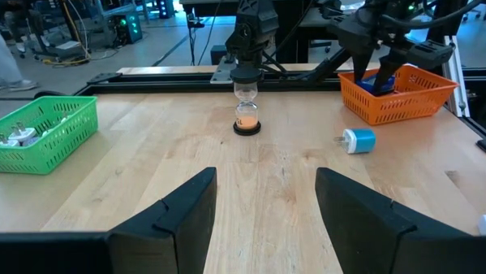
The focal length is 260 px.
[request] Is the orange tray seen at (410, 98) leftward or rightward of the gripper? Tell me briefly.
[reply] Easy: right.
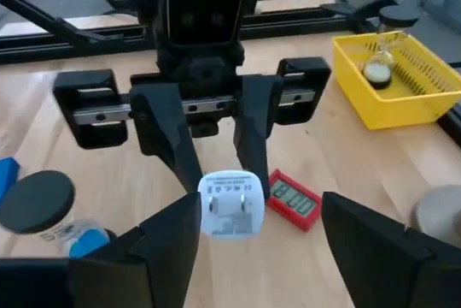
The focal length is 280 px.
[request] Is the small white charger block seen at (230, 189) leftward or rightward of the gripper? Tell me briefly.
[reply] Easy: left.
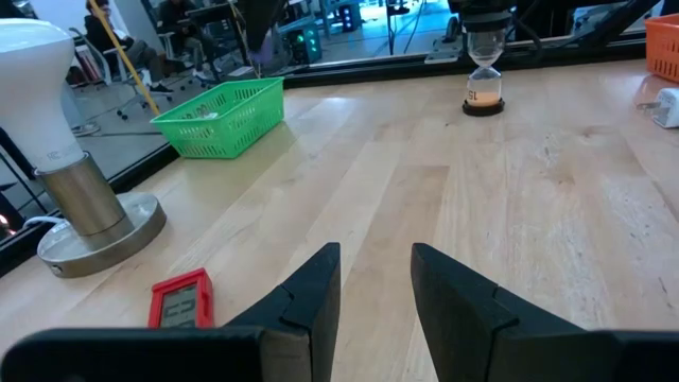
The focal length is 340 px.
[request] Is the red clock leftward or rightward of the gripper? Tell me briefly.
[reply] Easy: left.
